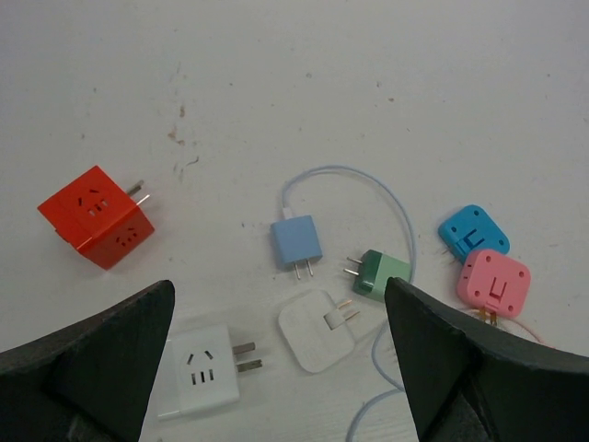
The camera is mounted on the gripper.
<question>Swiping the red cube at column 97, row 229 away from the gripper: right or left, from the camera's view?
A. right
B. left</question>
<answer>B</answer>
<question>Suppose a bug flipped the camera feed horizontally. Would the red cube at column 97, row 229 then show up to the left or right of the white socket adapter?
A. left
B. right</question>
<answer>B</answer>
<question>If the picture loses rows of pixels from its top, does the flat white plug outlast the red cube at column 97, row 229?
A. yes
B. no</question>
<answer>A</answer>
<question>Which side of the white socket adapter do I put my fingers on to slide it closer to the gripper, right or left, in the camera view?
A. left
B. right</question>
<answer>A</answer>
